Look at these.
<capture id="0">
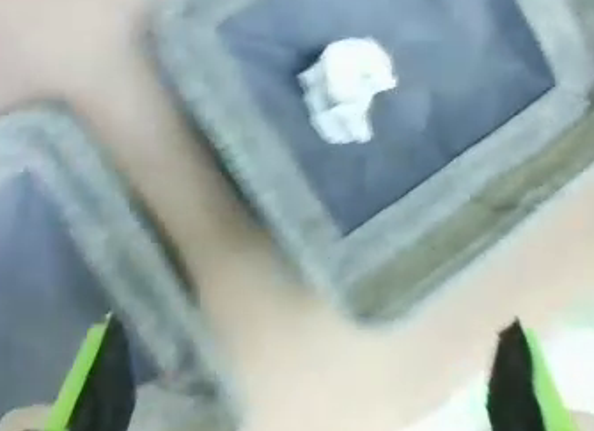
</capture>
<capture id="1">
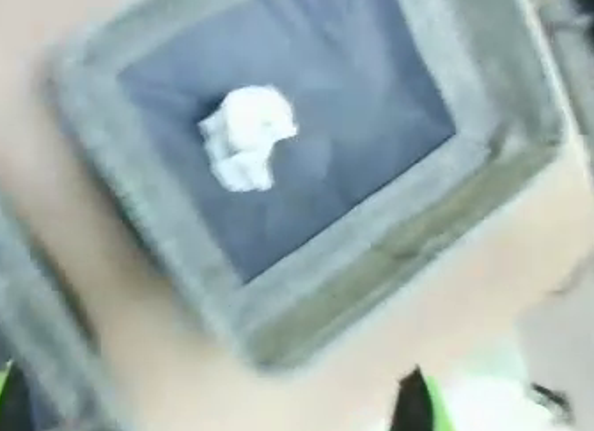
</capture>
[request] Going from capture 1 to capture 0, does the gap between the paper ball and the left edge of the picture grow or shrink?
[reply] grow
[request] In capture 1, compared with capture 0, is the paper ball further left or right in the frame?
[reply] left
